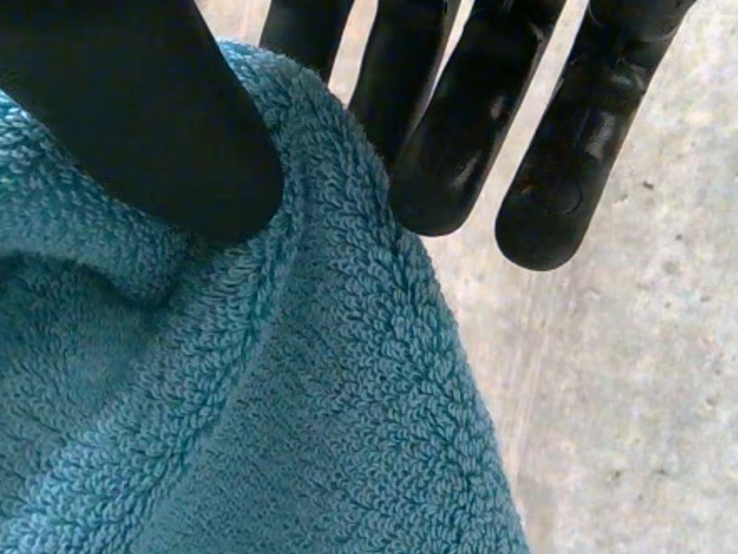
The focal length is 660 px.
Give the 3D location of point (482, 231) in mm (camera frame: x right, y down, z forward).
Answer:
(120, -48, 706)

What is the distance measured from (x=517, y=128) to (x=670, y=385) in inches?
11.40

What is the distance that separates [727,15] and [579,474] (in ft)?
1.466

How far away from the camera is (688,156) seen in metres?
0.612

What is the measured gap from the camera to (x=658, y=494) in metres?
0.620

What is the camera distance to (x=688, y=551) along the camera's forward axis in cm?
60.7

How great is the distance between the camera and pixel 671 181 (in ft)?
2.030

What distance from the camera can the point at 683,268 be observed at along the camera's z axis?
613mm

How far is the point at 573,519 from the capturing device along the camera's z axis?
65.6cm

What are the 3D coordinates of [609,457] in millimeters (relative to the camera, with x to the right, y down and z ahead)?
(227, 171, 641)

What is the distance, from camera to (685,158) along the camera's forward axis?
61.4 centimetres

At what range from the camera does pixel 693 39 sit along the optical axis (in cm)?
61.1

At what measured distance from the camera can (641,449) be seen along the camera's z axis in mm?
628

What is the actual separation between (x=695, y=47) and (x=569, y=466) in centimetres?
41.2

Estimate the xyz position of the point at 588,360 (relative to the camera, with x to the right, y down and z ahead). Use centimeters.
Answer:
(21.2, 8.1, 65.3)
